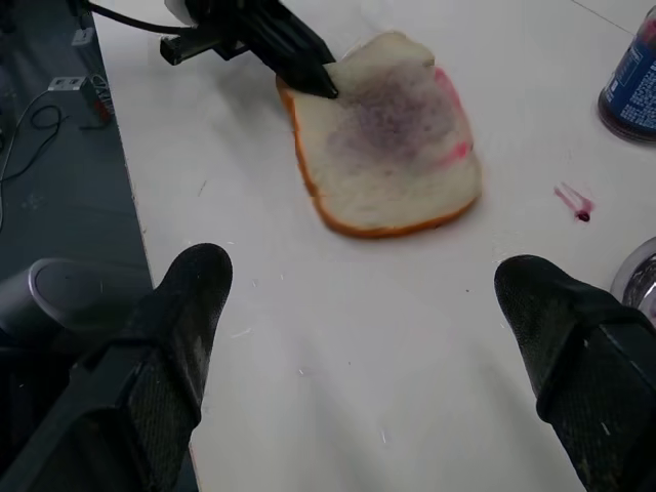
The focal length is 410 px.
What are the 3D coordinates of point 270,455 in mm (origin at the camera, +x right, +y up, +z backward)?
(-23, -92, -175)

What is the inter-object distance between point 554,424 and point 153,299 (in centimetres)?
8.2

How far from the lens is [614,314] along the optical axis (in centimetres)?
6.8

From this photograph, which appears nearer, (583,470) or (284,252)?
(583,470)

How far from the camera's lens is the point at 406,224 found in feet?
0.755

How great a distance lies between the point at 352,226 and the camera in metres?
0.234

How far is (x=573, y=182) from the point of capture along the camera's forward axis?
0.239 metres

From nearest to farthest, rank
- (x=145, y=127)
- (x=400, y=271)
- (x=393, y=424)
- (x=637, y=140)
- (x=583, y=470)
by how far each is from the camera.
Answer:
1. (x=583, y=470)
2. (x=393, y=424)
3. (x=400, y=271)
4. (x=637, y=140)
5. (x=145, y=127)

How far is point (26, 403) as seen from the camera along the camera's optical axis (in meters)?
0.285

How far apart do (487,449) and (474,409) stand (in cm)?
1.6

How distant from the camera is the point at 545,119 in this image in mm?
268

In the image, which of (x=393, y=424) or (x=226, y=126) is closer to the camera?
(x=393, y=424)

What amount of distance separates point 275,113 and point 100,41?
0.731 ft

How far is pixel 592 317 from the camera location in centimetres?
6.9

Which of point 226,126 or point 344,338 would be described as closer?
point 344,338

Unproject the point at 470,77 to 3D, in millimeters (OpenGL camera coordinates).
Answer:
(110, 125, -297)

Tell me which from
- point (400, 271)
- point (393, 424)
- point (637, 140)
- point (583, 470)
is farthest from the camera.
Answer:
point (637, 140)

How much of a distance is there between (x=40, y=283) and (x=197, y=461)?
0.828 feet

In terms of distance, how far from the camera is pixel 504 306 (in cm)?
9.8

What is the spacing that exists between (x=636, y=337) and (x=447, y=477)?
0.418 ft

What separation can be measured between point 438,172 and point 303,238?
0.307 feet

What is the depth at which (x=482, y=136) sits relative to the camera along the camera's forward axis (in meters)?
0.264

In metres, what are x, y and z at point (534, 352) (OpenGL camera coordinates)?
(0.045, -0.023, -0.084)
